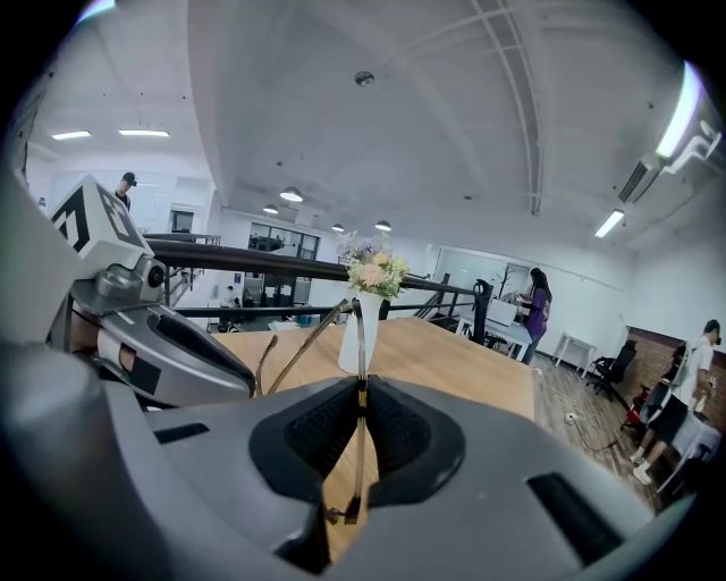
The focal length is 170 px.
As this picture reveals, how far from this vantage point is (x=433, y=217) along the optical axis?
469.8 centimetres

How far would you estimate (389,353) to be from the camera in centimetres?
60.8

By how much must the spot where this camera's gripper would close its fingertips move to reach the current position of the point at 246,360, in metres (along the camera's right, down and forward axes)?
(-0.304, 0.127, 0.272)

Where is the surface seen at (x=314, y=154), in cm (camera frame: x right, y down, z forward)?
(-112.5, -303.7, 312.4)

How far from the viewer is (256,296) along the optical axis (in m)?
4.89

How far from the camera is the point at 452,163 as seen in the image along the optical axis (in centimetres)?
275.9

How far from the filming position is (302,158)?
10.621 ft

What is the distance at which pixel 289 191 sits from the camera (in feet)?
10.78

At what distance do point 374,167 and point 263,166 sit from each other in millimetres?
2848

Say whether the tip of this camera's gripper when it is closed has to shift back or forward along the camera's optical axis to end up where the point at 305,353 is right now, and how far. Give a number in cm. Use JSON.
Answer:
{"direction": "forward", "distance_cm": 38.6}

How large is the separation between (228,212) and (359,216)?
4646mm

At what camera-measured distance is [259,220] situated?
528.4 centimetres

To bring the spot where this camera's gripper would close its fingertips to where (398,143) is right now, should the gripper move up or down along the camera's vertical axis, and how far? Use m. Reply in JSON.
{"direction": "up", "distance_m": 2.822}

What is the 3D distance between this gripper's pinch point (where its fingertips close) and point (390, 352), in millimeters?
548

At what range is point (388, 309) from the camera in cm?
115.7

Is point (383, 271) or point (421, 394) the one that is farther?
point (383, 271)

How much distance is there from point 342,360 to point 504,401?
20.89 inches

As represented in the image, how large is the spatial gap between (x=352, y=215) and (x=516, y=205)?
5.10 meters

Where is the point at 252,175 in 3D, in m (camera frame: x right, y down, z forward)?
(-3.196, -3.288, 3.764)

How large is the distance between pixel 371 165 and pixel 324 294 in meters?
4.19

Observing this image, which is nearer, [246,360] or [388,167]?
[246,360]

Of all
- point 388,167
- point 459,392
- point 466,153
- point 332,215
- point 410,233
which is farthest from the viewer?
point 332,215

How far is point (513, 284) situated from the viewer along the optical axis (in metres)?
3.57

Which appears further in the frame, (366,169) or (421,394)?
(366,169)

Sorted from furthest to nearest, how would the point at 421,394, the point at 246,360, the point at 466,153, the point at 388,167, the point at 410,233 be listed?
1. the point at 410,233
2. the point at 388,167
3. the point at 466,153
4. the point at 246,360
5. the point at 421,394

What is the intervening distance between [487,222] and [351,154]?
3.88 metres

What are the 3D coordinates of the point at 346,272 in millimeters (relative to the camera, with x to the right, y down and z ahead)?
(-92, -91, 826)
